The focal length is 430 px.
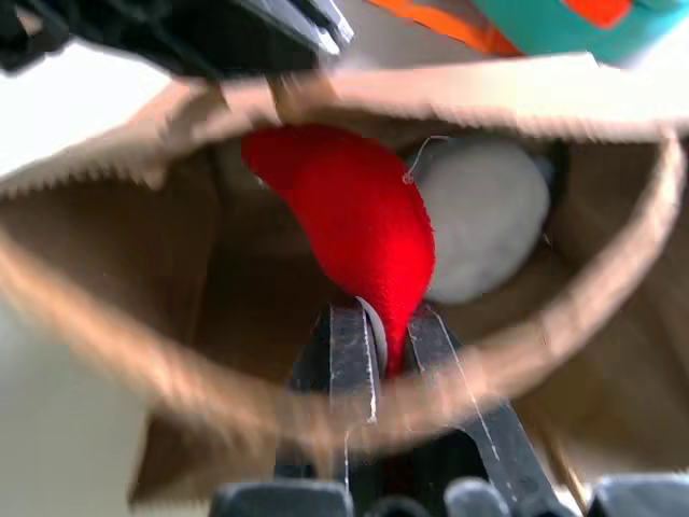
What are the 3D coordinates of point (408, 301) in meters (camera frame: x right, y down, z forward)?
(0.013, 0.008, 0.079)

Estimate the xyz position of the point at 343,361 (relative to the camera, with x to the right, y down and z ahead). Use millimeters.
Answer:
(1, 16, 68)

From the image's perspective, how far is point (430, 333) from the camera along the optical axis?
73mm

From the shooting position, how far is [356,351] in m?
0.07

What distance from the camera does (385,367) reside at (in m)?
0.07

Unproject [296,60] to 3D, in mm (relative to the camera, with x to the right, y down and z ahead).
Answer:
(-8, -37, 78)

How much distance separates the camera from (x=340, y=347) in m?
0.07

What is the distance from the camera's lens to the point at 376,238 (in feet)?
0.27

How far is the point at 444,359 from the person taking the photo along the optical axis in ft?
0.23

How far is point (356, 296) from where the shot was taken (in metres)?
0.08

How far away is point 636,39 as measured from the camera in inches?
12.98

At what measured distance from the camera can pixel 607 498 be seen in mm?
50

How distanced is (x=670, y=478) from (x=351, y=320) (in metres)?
0.05

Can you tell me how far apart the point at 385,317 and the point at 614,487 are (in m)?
0.04
